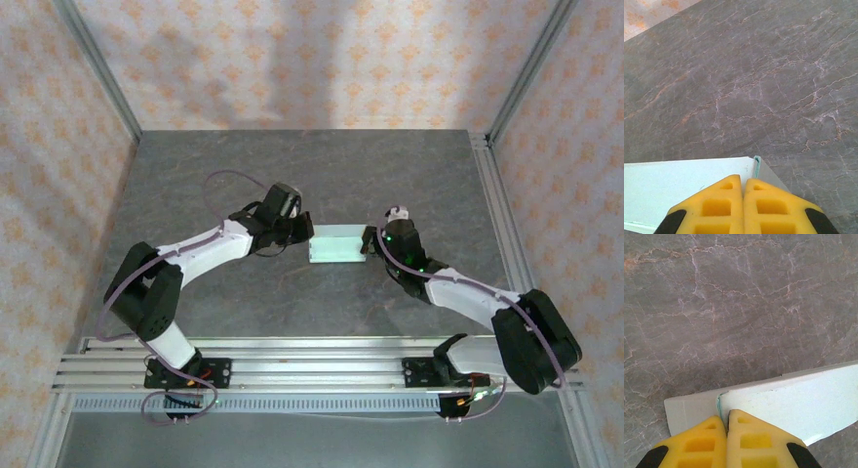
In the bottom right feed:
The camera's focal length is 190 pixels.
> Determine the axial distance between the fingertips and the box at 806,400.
2.6 centimetres.
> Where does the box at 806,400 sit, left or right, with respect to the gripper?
Right.
